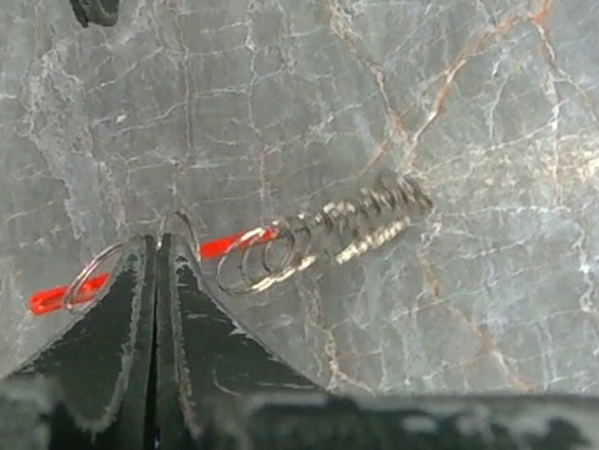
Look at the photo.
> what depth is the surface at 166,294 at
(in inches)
Approximately 4.3 in.
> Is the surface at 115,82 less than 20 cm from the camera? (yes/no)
No.
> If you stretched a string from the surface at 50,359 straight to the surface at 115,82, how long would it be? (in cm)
Approximately 26.8 cm.
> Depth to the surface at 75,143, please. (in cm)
Approximately 33.0 cm.
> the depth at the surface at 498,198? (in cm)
Approximately 29.7 cm.
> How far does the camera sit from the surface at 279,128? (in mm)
Approximately 315 mm.
